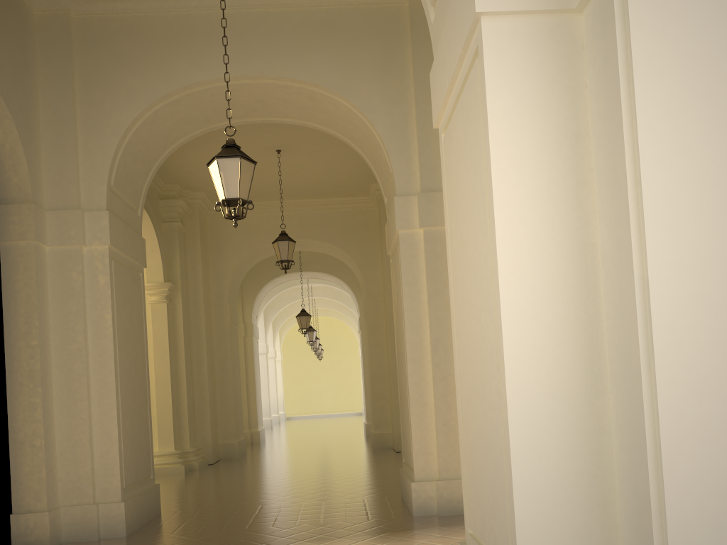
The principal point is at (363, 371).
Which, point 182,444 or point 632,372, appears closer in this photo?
point 632,372

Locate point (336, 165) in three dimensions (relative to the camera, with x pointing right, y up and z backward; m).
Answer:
(-0.61, 4.58, -13.82)

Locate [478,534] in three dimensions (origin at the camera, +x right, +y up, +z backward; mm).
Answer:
(773, -1094, -4189)

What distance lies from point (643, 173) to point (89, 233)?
667cm

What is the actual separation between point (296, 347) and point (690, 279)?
40383mm

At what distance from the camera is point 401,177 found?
7.84 m

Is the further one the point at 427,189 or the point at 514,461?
the point at 427,189

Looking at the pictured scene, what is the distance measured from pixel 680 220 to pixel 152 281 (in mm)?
12688

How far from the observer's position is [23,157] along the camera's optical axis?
714cm

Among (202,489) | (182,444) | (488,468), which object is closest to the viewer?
(488,468)

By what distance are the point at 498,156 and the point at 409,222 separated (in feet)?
14.9

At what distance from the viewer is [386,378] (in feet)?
53.4

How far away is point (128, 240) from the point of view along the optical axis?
8.33 m

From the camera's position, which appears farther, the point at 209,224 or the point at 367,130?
the point at 209,224

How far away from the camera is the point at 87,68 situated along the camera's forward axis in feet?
25.3

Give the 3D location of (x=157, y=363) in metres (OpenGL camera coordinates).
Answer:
(-4.61, 0.18, -13.95)

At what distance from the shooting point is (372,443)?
54.9 feet

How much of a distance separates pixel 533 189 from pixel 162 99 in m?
6.17

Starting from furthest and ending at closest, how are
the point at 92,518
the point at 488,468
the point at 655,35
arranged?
the point at 92,518 → the point at 488,468 → the point at 655,35

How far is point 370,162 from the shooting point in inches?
356

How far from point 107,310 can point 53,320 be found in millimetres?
626

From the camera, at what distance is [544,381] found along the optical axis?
10.8 feet

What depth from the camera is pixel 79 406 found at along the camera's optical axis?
750 cm
